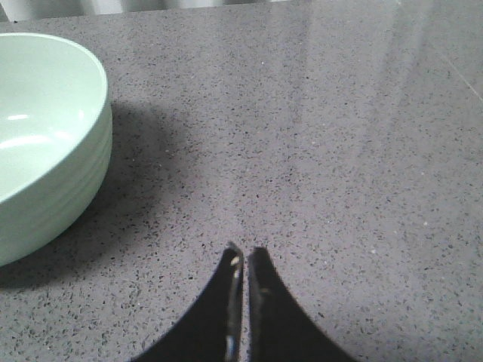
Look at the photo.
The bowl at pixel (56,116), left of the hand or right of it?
left
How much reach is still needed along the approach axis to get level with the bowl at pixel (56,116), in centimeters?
23.3
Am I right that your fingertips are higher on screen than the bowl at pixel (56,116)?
no
